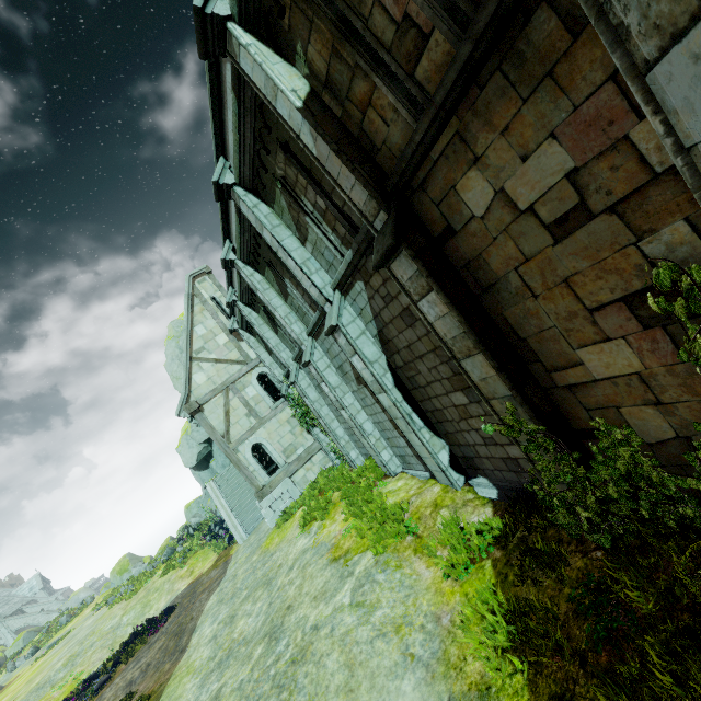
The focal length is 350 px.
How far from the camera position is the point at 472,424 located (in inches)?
280

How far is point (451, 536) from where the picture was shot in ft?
22.7

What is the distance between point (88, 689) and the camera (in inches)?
665

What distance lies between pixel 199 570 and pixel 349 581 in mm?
19230

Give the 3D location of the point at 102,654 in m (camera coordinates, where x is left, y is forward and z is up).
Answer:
(14.18, 20.03, -17.37)

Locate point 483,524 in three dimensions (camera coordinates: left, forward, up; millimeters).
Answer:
(-2526, 6652, -3295)

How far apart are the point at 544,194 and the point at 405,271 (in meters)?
2.10

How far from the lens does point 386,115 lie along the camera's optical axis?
15.8ft

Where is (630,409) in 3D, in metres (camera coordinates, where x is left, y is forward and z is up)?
(-3.41, 4.27, -0.71)

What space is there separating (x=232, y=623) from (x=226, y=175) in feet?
43.9

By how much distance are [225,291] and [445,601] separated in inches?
718

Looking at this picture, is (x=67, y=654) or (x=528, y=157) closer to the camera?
(x=528, y=157)

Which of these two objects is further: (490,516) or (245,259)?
(245,259)

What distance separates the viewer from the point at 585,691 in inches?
142

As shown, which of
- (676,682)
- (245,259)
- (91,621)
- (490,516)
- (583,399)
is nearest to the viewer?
(676,682)

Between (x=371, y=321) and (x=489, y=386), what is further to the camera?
(x=371, y=321)

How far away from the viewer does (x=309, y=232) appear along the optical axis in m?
8.12

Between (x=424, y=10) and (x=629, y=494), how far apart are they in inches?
256

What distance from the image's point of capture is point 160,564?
27.3 meters

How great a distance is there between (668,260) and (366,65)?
4.16m

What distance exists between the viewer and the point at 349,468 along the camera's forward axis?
16891 mm

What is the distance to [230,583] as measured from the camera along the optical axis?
15172 mm

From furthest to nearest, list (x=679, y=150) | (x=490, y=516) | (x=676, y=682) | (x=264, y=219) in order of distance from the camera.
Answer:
1. (x=264, y=219)
2. (x=490, y=516)
3. (x=676, y=682)
4. (x=679, y=150)
